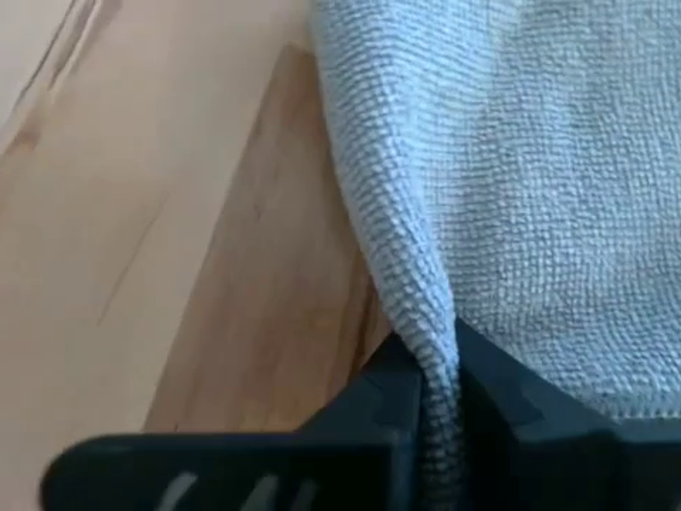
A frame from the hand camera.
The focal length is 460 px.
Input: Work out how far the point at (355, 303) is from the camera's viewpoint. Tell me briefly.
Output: Around 10.0 cm.
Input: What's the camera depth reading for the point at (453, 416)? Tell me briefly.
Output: Its depth is about 7.9 cm.
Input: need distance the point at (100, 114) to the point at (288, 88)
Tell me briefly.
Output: My estimate is 4.0 cm.
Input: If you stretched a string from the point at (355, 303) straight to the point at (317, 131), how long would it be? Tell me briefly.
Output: Around 4.0 cm, point to point.
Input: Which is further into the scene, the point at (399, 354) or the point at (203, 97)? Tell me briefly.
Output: Probably the point at (203, 97).
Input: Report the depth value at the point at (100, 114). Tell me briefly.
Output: I'd say 10.1 cm.
